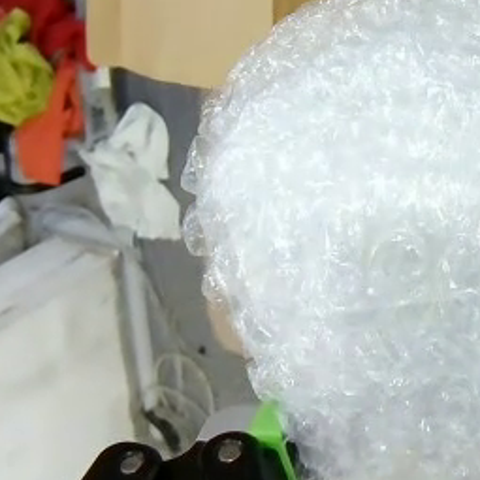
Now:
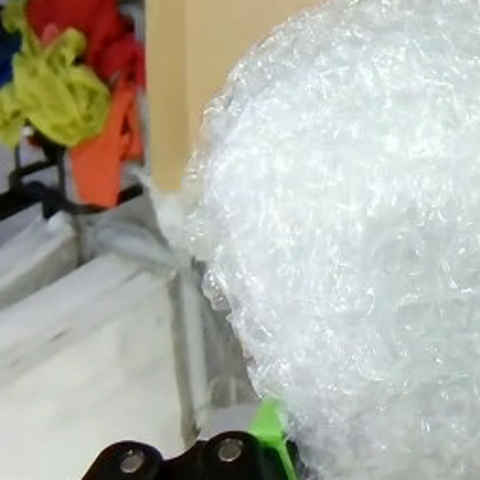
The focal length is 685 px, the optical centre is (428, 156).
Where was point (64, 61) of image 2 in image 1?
[10, 39]
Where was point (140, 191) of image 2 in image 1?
[82, 171]
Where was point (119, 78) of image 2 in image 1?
[61, 55]
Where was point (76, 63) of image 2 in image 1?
[21, 41]
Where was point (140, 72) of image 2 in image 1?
[81, 48]
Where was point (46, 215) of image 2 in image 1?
out of view
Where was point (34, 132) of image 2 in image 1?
out of view
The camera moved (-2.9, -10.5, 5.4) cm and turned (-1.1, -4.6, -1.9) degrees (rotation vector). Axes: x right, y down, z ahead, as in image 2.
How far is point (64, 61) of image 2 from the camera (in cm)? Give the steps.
In image 1: (10, 39)
Lens distortion: too large to triangulate
Estimated depth ≈ 128.8 cm
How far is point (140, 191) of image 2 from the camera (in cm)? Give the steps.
In image 1: (82, 171)
Lens distortion: too large to triangulate
Estimated depth ≈ 161.8 cm
